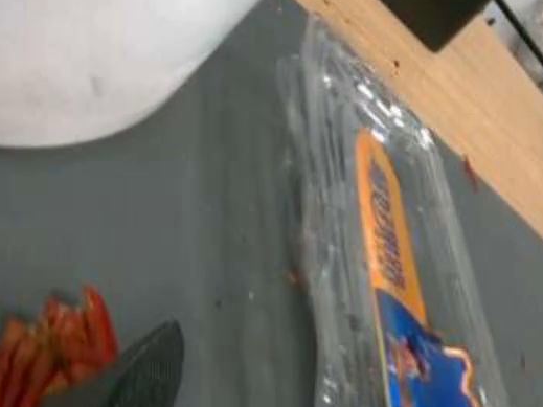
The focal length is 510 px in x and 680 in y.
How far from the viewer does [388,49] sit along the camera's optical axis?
37.4 centimetres

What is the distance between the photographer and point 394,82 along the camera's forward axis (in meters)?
0.357

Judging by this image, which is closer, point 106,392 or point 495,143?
point 106,392

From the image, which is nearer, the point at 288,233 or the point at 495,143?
the point at 288,233

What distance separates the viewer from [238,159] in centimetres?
22.8

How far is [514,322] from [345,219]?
0.187m

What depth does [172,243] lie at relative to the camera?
188mm

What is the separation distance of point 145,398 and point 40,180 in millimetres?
81

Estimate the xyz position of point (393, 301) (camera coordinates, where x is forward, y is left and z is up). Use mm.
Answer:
(200, -50, -30)

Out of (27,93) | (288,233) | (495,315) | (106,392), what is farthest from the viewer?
(495,315)

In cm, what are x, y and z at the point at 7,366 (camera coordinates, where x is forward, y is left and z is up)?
(13.5, 6.5, -3.1)

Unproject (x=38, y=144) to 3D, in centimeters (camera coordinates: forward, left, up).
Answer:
(16.0, 6.6, 1.2)

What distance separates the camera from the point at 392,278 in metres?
0.207

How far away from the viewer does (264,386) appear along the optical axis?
185 mm

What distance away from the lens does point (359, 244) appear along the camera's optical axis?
0.666 ft

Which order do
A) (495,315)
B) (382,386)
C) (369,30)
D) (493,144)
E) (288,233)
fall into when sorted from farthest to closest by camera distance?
(493,144) → (369,30) → (495,315) → (288,233) → (382,386)

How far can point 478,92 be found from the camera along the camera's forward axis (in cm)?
46.4

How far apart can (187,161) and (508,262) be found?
0.259 m

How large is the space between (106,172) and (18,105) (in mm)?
52

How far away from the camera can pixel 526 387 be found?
299 millimetres

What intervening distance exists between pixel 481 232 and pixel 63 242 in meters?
0.282

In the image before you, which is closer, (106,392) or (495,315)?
(106,392)

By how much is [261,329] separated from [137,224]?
53mm
